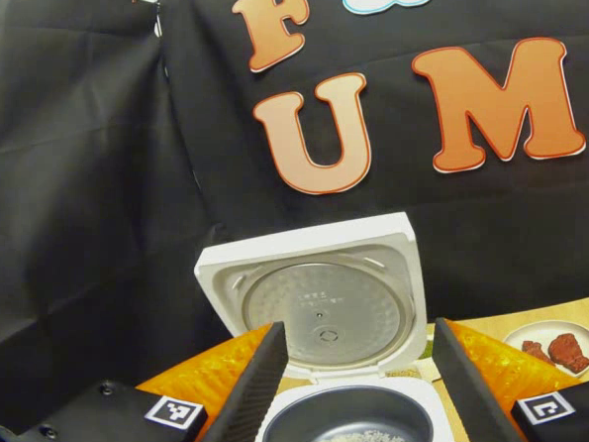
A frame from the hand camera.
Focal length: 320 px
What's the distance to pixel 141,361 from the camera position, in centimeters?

72.4cm

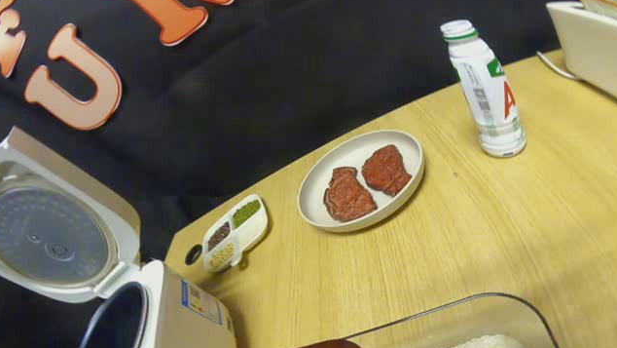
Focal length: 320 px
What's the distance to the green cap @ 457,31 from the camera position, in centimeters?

26.4cm

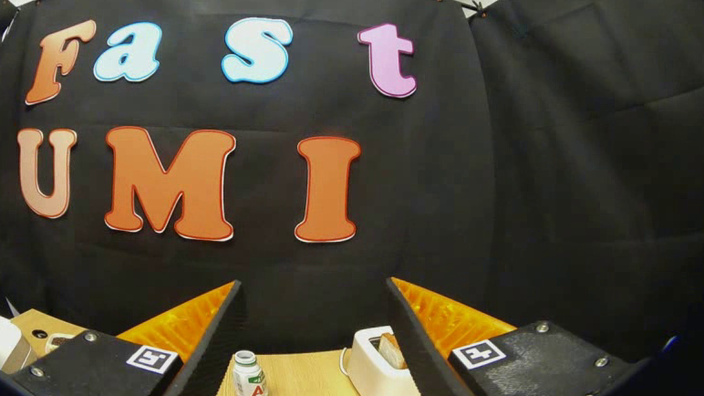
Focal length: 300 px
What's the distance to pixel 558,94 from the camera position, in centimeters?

72.2cm

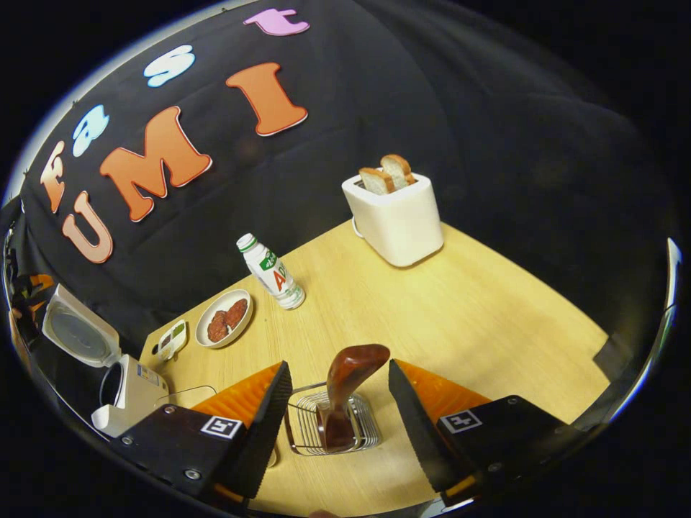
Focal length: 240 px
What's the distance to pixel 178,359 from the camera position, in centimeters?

47.5cm

